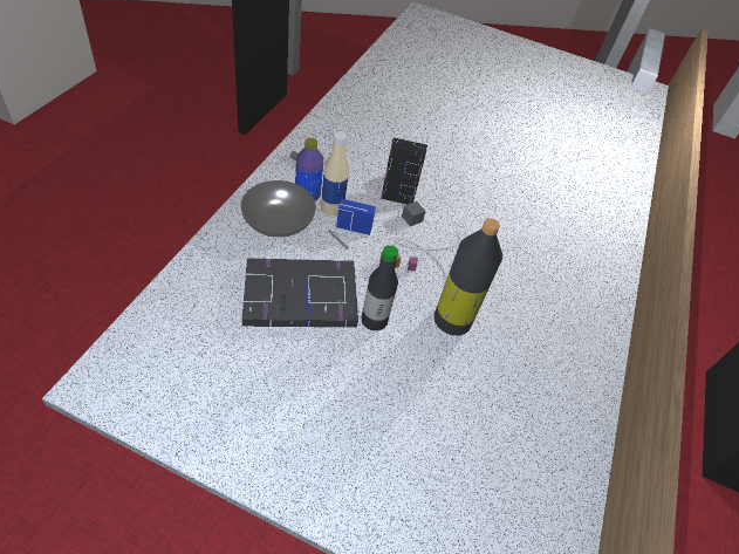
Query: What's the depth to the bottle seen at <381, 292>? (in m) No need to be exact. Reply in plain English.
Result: Looks like 1.2 m.
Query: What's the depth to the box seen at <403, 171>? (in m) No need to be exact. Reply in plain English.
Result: Looks like 1.5 m.
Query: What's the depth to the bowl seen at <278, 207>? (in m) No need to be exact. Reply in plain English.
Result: Looks like 1.5 m.
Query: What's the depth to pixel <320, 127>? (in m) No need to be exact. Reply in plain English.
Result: Looks like 1.7 m.
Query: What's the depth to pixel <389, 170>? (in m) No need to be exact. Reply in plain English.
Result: Looks like 1.5 m.
